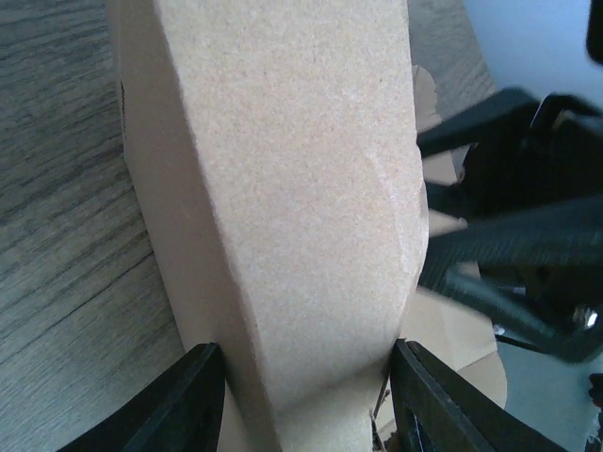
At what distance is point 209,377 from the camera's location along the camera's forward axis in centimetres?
8.3

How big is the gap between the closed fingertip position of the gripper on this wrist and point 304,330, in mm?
28

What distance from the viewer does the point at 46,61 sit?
19.8cm

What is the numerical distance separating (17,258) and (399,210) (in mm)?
193

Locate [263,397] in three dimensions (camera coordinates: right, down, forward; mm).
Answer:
(-8, 33, 72)

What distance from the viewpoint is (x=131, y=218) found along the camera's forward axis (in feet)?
0.71

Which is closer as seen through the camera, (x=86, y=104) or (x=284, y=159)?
(x=284, y=159)

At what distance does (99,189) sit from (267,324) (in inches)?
7.17

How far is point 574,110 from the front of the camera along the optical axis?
15.8 centimetres

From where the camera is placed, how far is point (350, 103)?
2.91 inches

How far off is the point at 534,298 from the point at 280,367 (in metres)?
0.11

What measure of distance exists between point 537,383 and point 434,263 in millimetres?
558

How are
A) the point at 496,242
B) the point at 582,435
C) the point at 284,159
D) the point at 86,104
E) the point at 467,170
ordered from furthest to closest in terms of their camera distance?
the point at 582,435 > the point at 86,104 > the point at 467,170 > the point at 496,242 > the point at 284,159

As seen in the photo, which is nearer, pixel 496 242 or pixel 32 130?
pixel 496 242

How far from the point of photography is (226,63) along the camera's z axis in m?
0.06

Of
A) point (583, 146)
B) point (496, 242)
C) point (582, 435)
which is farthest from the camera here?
point (582, 435)

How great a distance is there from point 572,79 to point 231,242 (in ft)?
2.14

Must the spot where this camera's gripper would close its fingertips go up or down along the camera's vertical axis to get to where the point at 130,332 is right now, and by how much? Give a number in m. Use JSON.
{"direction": "down", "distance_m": 0.025}

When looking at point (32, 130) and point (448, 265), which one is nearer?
point (448, 265)

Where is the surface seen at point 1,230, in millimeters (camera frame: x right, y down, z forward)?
(-150, 0, 180)

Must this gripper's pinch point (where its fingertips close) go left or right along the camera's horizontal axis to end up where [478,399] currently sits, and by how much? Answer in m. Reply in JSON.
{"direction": "right", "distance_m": 0.029}

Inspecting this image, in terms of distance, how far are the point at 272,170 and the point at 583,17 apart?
622 millimetres

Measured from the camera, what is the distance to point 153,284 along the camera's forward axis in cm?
22.1

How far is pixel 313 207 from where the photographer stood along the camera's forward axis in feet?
0.23

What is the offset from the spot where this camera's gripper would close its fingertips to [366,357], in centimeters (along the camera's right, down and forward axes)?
(1.3, -0.7, -1.5)

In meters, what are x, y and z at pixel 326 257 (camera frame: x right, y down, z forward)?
(0.004, 0.006, 0.072)

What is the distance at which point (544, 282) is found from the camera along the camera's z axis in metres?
0.14
